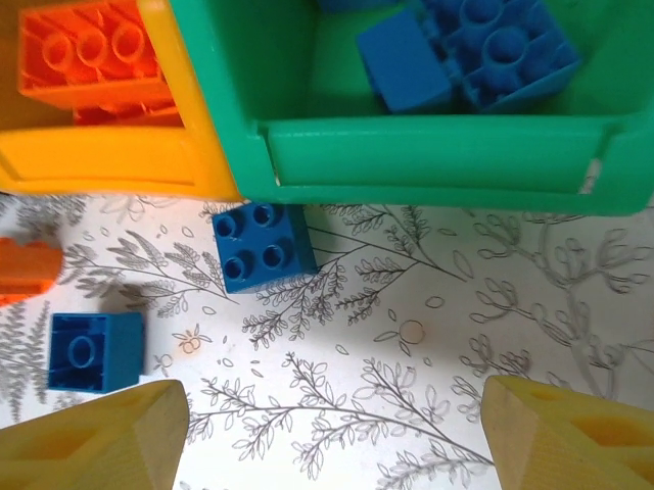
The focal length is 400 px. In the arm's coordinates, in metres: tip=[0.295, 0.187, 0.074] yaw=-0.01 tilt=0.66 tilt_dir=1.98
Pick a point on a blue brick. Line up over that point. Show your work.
Blue brick: at (96, 349)
Where the gripper would land: (381, 363)
Error right in the image: about -0.114 m
Error up in the image: about 0.005 m
Image right, in the arm's axes = (cos(yaw), sin(yaw)) = (cos(-0.01), sin(-0.01)) = (1.000, -0.010)
Image up, in the arm's axes = (-sin(yaw), cos(yaw)) = (0.010, 1.000)
Move = error right * image right + error up * image up = -0.114 * (1.000, -0.010) + 0.005 * (0.010, 1.000) = (-0.114, 0.006) m
Target = tip + move = (0.295, 0.187) + (-0.114, 0.006) = (0.181, 0.193) m
Length of the move = sqrt((-0.114)^2 + 0.006^2) = 0.114 m
Lined up to begin with (within 0.02 m)? 0.114 >= 0.02, so no
